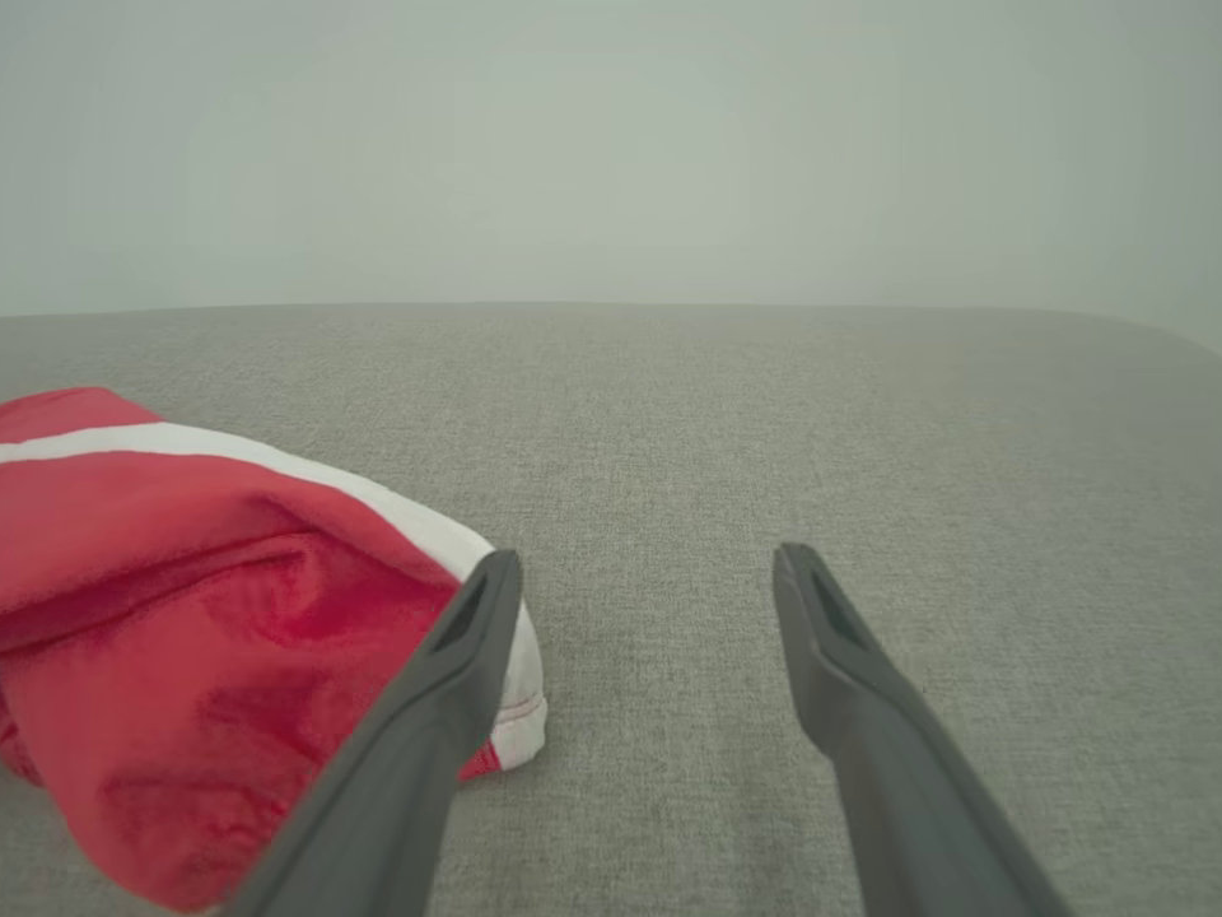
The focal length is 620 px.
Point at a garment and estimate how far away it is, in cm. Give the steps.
Location: (171, 590)
Edge pixels: (60, 808), (178, 425)
Size in the image = sqrt((178 - 60)**2 + (808 - 425)**2) = 401 px
True size ~ 9.0 cm
Distance from the camera = focal length * true size / size in the image = 620 * 9.0 / 401 = 13.9 cm
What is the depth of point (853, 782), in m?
0.07
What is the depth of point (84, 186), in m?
0.53
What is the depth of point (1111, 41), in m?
0.46
